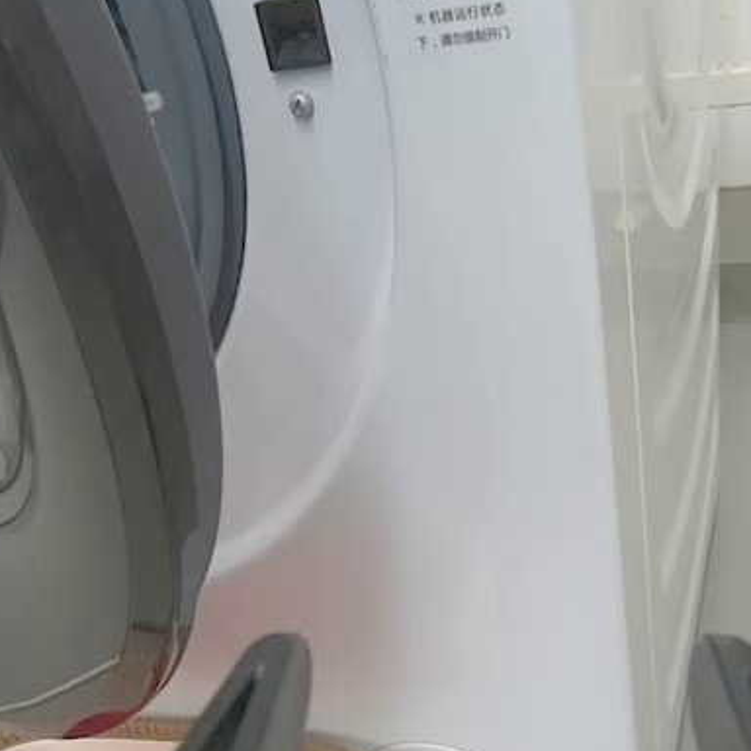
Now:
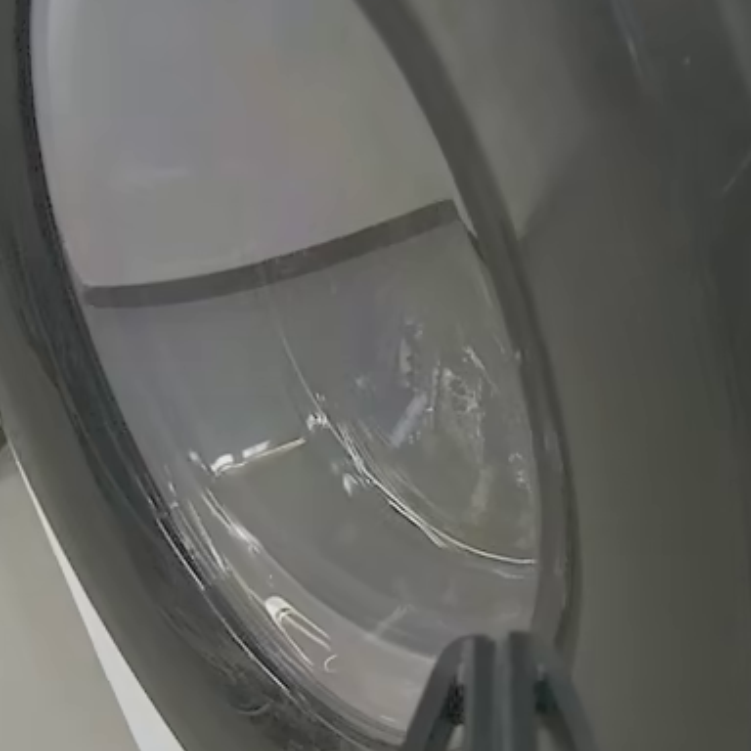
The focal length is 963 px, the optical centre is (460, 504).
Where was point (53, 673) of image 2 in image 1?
out of view
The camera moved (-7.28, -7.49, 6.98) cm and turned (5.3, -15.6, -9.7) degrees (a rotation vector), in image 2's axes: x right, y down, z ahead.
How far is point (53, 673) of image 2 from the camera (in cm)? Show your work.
Match in image 1: out of view, so can't triangulate
Estimated depth ≈ 103.5 cm
